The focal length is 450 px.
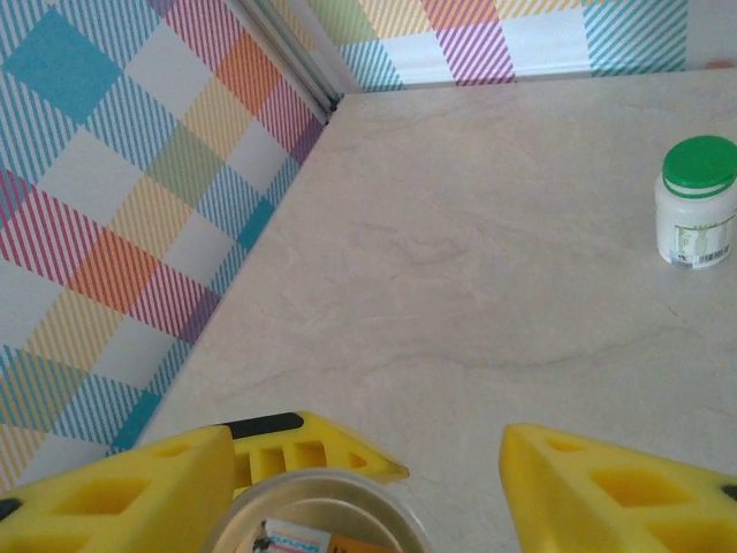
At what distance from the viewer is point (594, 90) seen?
0.485 metres

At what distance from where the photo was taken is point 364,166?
0.622 m

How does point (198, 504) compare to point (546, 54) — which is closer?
point (198, 504)

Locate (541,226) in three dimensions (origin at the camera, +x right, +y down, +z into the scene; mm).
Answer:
(175, -51, 441)

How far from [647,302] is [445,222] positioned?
8.47 inches

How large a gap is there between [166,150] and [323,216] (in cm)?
23.0

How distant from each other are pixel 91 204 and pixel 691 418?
2.110 ft

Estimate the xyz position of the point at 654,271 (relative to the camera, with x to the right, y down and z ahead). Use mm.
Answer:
(240, -6, 369)

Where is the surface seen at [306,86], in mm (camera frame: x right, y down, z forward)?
(-93, -317, 749)

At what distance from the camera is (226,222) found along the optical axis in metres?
0.704

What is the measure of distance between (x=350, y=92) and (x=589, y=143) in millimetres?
407

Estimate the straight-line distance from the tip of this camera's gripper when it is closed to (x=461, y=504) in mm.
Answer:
316

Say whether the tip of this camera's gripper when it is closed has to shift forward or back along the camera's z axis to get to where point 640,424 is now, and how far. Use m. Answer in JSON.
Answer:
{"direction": "forward", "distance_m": 0.233}

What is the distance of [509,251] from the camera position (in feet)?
1.467

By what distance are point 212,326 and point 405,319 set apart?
29.8cm

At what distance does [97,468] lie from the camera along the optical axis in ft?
0.233

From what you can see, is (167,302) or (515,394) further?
(167,302)

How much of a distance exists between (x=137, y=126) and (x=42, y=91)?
105 millimetres

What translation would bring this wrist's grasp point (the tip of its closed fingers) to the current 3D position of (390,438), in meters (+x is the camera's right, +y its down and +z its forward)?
(0.024, 0.113, 0.326)

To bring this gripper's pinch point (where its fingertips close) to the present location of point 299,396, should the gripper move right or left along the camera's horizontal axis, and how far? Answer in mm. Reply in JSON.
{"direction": "left", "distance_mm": 70}

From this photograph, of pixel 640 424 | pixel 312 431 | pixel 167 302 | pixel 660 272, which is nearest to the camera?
pixel 312 431

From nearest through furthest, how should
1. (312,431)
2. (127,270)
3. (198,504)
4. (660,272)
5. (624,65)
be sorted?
1. (198,504)
2. (312,431)
3. (660,272)
4. (624,65)
5. (127,270)

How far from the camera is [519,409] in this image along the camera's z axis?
0.373m

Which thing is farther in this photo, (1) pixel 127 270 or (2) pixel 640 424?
(1) pixel 127 270

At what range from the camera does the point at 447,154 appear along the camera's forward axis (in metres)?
0.553

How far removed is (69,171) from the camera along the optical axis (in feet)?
1.741

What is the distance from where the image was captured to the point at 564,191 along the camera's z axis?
1.465 ft
